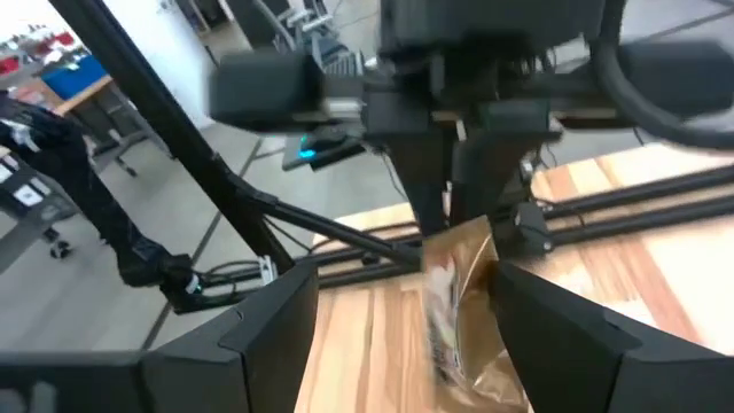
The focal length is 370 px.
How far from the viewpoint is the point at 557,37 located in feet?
0.339

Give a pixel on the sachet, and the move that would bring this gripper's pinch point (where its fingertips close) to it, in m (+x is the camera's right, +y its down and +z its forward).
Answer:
(459, 310), offset (0.017, 0.012, 0.002)

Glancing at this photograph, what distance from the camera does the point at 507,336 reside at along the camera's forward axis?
9.6 cm

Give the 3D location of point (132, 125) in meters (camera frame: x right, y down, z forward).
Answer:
(-2.423, -0.852, 3.793)

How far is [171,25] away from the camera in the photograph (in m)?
3.673

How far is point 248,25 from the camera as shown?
3.471m

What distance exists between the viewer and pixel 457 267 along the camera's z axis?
0.367 ft

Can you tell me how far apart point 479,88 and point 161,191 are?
393.3cm

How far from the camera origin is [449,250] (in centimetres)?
11.4

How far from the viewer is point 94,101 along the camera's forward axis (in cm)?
349.2

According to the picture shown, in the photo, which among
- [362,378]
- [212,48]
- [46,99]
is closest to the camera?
[362,378]

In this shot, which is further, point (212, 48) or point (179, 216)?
point (212, 48)

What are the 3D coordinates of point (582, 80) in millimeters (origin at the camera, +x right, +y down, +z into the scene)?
(84, -50, 144)

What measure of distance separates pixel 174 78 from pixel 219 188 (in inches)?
160.07

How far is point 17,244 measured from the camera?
2.806 metres

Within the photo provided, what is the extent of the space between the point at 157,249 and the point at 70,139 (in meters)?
0.225

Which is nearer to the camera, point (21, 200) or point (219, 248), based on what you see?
point (219, 248)

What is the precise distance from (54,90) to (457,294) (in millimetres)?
3887
